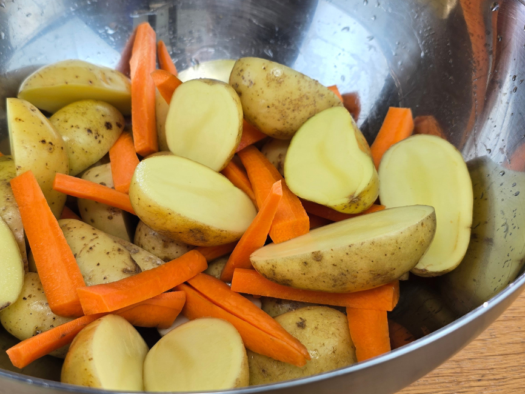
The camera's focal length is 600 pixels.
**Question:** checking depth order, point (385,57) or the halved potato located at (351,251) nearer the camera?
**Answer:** The halved potato located at (351,251)

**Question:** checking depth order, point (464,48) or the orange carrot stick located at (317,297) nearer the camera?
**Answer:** The orange carrot stick located at (317,297)

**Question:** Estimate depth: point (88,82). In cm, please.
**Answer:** ~33.3 centimeters

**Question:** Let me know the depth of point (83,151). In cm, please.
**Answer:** ~32.8 centimeters

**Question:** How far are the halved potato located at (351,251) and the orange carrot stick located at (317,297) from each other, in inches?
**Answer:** ~1.5 inches

